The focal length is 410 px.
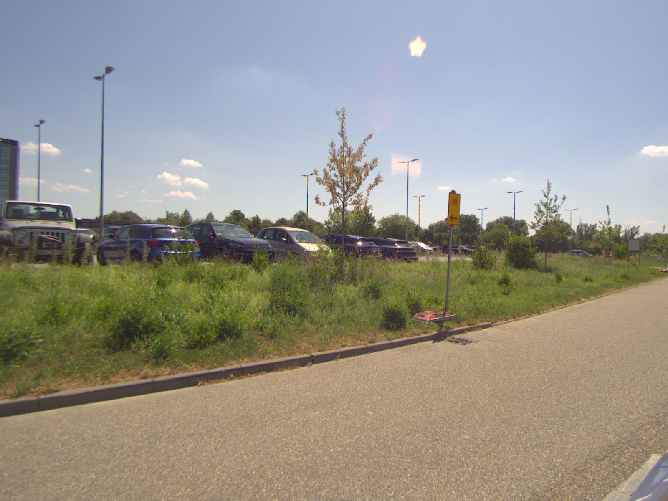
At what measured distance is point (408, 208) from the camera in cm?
4497

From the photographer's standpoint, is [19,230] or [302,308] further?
[19,230]

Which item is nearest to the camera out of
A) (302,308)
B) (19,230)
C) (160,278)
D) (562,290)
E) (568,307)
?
(302,308)

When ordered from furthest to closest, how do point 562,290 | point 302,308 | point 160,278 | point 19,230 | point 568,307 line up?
point 562,290 > point 568,307 > point 19,230 > point 160,278 > point 302,308

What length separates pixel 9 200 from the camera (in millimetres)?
10829

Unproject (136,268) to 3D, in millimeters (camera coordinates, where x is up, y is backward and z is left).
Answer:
(-421, -10150, 4750)

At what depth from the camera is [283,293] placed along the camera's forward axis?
7.92 meters

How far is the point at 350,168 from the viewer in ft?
35.7

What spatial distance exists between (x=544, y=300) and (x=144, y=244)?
11060 mm

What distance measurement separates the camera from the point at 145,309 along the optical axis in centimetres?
584

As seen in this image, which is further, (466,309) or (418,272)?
(418,272)

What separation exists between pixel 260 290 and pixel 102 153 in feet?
67.9

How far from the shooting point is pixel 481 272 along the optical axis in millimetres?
14884

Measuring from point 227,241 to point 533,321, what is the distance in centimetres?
920

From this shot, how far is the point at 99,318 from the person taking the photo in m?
6.29

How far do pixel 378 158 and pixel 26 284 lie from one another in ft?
27.0

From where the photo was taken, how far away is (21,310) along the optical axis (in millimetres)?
6170

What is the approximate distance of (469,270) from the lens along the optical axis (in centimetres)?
1585

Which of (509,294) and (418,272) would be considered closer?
(509,294)

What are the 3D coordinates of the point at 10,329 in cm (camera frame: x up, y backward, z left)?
(-93, -524, 397)

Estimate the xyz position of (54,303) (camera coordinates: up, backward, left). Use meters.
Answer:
(-0.73, -6.07, 3.98)

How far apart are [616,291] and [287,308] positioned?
14320 millimetres

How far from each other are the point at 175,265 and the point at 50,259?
8.65ft
